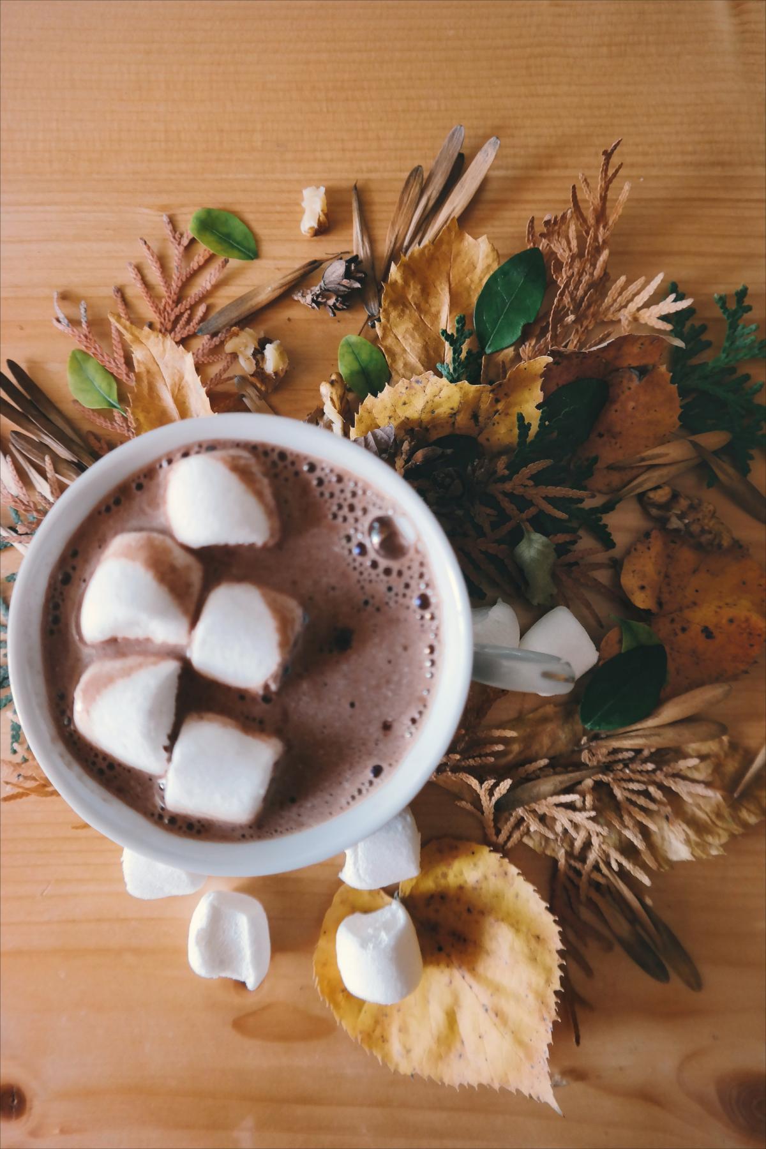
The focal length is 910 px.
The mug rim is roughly 10.1 cm across.
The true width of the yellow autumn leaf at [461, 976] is 6.5 cm.
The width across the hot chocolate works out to 9.1 cm.
